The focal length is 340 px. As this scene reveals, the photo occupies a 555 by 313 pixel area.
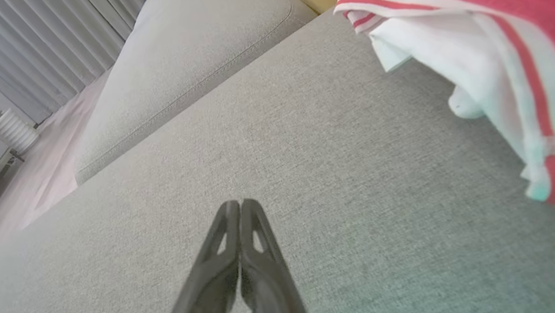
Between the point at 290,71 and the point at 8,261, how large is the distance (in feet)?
1.275

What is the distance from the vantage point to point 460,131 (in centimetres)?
16.8

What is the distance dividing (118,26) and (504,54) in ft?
12.490

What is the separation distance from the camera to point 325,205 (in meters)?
0.174

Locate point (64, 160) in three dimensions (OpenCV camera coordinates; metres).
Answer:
(-1.347, 0.020, 1.983)

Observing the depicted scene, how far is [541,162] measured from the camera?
99mm

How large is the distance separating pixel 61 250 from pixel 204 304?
0.988 feet

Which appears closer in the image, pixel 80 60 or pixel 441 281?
pixel 441 281

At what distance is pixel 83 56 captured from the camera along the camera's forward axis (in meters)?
3.355

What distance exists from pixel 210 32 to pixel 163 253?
1.663ft

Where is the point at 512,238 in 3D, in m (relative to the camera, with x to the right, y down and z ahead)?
(0.085, 0.030, 0.129)

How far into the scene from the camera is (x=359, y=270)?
0.144 metres

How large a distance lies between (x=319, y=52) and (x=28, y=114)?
4308 millimetres

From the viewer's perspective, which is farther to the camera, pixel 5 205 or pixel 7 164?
pixel 7 164

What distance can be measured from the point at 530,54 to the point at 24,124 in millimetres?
3786

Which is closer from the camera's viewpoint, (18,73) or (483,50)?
(483,50)

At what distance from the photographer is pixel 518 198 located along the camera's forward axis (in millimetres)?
137

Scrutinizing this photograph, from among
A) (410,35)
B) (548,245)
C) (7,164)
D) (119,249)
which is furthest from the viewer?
(7,164)

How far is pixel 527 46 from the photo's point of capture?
112 millimetres

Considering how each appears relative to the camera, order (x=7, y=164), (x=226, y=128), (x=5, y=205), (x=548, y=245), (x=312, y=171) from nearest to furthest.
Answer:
(x=548, y=245) → (x=312, y=171) → (x=226, y=128) → (x=5, y=205) → (x=7, y=164)

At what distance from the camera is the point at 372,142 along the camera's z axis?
0.619 ft

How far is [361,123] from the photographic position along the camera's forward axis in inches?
7.99

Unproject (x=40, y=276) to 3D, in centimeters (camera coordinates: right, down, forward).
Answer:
(-21.7, 10.9, 27.5)
